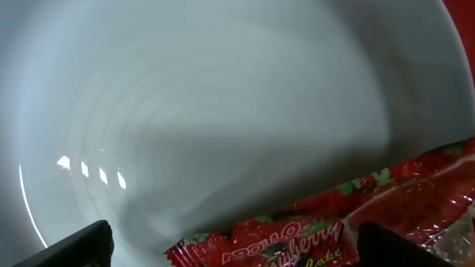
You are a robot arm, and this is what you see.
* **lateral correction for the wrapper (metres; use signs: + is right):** 0.020
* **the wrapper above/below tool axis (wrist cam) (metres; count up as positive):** -0.003
